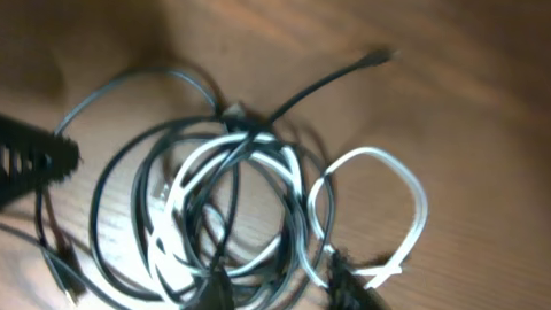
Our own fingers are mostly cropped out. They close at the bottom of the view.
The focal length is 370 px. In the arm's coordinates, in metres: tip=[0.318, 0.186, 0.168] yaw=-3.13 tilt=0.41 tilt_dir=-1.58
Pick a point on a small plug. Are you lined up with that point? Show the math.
Small plug: pixel (71, 285)
Going straight down, the gripper lands at: (270, 205)
Error right in the image ~ -0.151 m
Error up in the image ~ -0.062 m
Image right, in the arm's axes = (cos(yaw), sin(yaw)) = (cos(-3.13), sin(-3.13)) = (-1.000, -0.012)
Image up, in the arm's axes = (-sin(yaw), cos(yaw)) = (0.012, -1.000)
Move = error right * image right + error up * image up = -0.151 * (-1.000, -0.012) + (-0.062) * (0.012, -1.000) = (0.150, 0.064) m
Goal = tip + move = (0.318, 0.186) + (0.150, 0.064) = (0.468, 0.250) m
Distance to move = sqrt(0.150**2 + 0.064**2) = 0.163 m
Lined up (within 0.02 m)? 0.163 >= 0.02, so no
